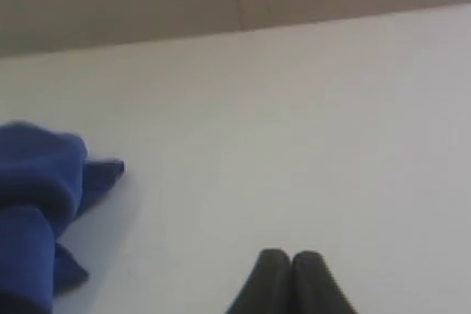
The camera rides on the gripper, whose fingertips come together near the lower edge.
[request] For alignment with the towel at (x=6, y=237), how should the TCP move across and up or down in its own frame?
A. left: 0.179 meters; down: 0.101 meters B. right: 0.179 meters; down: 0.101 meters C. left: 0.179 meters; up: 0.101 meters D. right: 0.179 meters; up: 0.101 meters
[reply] A. left: 0.179 meters; down: 0.101 meters
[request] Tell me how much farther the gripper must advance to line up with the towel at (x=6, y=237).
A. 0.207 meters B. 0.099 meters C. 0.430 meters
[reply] A. 0.207 meters
